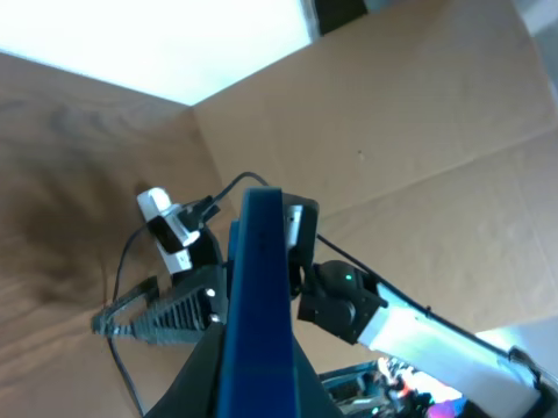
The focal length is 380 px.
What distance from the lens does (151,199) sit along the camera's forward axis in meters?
0.60

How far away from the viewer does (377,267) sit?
0.96 metres

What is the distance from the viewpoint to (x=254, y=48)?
0.80m

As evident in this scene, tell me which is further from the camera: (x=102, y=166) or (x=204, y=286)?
(x=102, y=166)

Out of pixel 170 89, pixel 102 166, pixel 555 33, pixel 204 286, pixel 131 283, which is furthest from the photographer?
pixel 555 33

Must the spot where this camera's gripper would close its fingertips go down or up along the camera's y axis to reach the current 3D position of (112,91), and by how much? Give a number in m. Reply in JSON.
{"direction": "up", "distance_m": 0.245}

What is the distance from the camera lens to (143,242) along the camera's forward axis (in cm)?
57.4

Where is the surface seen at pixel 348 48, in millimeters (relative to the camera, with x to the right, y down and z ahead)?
(160, -377, 893)

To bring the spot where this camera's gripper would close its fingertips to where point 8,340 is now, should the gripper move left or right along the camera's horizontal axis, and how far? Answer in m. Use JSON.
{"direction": "left", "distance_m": 0.235}

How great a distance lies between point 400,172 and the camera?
91.4 centimetres

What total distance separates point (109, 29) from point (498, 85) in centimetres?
78.0

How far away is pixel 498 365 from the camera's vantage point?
387 millimetres

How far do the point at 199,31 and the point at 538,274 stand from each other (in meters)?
0.88

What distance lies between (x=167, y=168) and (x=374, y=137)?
48.7 centimetres

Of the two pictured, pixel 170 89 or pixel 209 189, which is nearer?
pixel 170 89

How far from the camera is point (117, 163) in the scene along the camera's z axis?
23.20 inches

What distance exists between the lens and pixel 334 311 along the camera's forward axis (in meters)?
0.38

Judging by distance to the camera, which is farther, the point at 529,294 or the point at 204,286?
the point at 529,294

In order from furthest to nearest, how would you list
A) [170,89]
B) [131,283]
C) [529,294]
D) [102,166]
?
[529,294] > [170,89] > [102,166] > [131,283]

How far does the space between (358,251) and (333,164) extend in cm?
22.7

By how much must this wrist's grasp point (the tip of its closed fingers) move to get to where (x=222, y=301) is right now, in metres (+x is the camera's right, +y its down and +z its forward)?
(-0.039, 0.042, 0.212)

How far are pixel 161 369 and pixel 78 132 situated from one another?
0.35 m

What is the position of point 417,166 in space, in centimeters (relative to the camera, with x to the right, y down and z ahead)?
(32.2, -9.9, 90.4)

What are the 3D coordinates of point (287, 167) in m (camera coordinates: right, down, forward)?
(0.020, -0.106, 0.970)

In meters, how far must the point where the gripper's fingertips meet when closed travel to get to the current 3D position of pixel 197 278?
0.22

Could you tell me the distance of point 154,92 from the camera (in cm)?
79.2

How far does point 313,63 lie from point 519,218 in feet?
1.93
